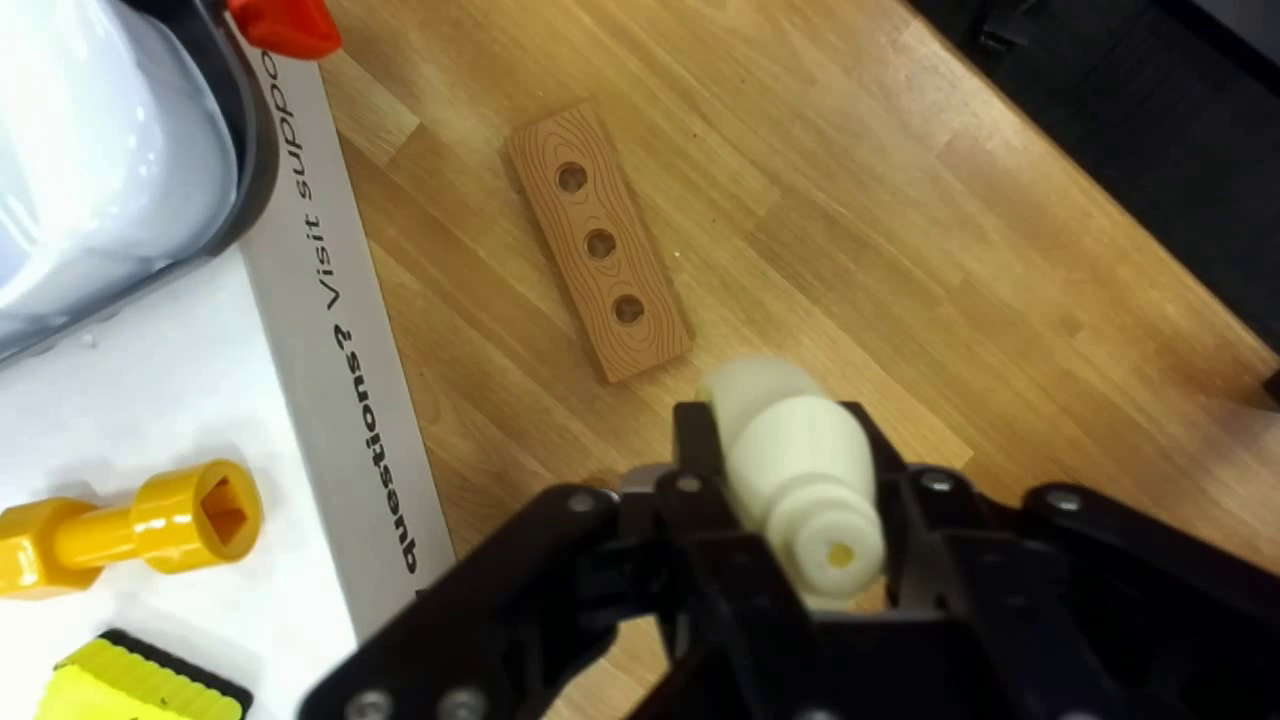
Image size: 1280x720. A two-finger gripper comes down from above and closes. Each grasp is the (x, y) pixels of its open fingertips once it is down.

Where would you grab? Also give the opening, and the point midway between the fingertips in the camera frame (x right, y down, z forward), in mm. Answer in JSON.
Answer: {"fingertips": [[537, 275], [665, 219]], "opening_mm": 61, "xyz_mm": [-17, -51, 320]}

